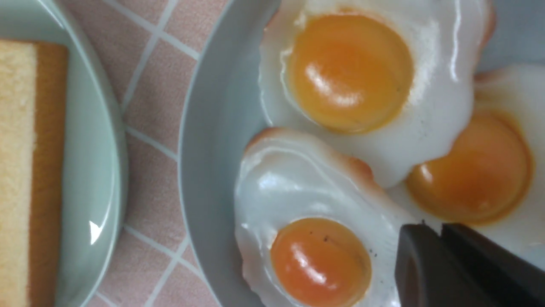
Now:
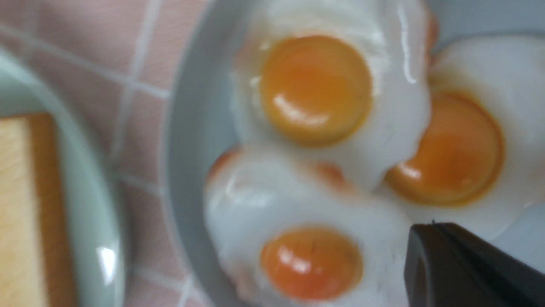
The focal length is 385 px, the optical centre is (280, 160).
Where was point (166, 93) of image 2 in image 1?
[191, 50]
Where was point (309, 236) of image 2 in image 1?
[323, 221]
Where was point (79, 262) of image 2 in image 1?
[69, 211]
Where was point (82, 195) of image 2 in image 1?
[84, 141]
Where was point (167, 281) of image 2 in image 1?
[159, 245]
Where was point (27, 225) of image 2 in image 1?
[22, 163]
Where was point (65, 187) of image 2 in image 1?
[67, 130]
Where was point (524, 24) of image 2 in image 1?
out of view
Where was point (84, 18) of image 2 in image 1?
out of view
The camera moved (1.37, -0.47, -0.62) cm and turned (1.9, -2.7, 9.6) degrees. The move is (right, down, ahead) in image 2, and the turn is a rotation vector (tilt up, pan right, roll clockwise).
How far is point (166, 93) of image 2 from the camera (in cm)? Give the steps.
Same point in image 1: (191, 50)
Lens distortion: small
With the camera's turn undone = (191, 50) rotated by (-1.9, 2.7, -9.6) degrees = (195, 79)
Parallax in x = 195 - 166 = 29 px
Pixels from centre = 195 - 280 = -85 px
Depth = (focal length * move right - pixels from centre * move ahead) / parallax = (385 * 1.37 - (-85) * (-0.62)) / 29 = (527.45 - 52.7) / 29 = 474.75 / 29 = 16.4 cm
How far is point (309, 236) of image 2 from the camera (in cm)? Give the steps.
Same point in image 1: (323, 221)
Lens distortion: small
With the camera's turn undone = (323, 221) rotated by (-1.9, 2.7, -9.6) degrees = (352, 225)
Parallax in x = 352 - 309 = 43 px
Pixels from centre = 352 - 280 = 72 px
Depth = (focal length * move right - pixels from centre * move ahead) / parallax = (385 * 1.37 - 72 * (-0.62)) / 43 = (527.45 - (-44.64)) / 43 = 572.09 / 43 = 13.3 cm
